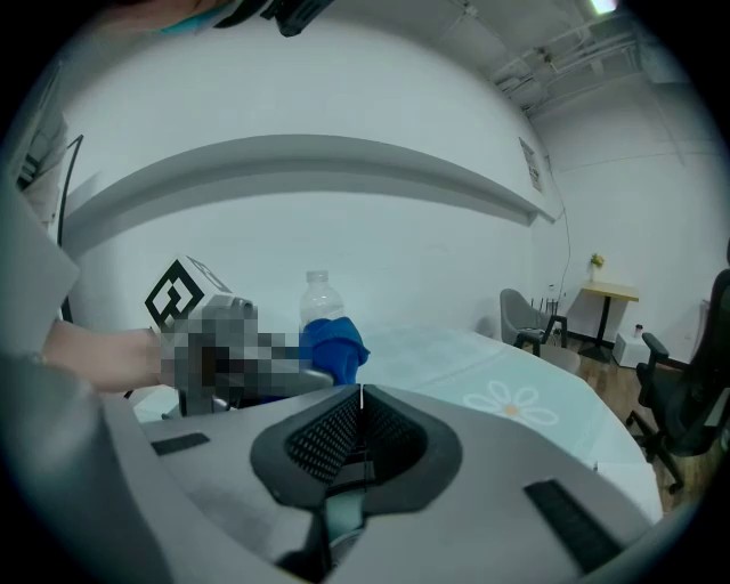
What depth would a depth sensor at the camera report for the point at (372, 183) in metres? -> 0.707 metres
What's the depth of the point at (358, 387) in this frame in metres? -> 0.105 metres
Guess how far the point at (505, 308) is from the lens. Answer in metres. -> 0.839 metres
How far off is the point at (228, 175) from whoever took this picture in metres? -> 0.492 metres
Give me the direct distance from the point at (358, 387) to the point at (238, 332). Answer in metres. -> 0.128 metres
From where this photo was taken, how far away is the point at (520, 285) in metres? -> 1.295 metres
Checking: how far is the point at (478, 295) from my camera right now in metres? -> 1.066 metres
